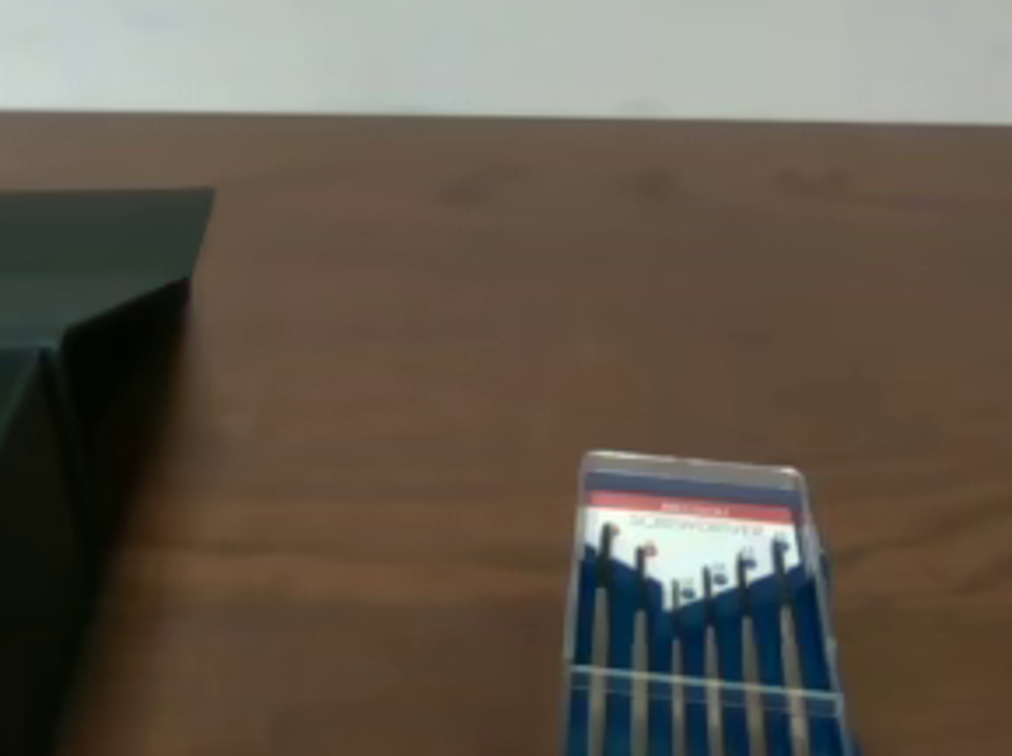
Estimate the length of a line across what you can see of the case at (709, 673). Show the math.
Real size ≈ 7.0 cm
Edge pixels: (564, 666), (840, 681)
Apparent size = sqrt((840 - 564)^2 + (681 - 666)^2) = 276 px
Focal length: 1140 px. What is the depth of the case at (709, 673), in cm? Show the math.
Depth = focal length * real size / apparent size = 1140 * 7.0 / 276 = 28.9 cm
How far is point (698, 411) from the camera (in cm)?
40.3
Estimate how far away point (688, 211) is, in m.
0.532
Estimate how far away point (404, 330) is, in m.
0.442
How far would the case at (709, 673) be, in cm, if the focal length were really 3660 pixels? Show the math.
Depth = focal length * real size / apparent size = 3660 * 7.0 / 276 = 92.8 cm
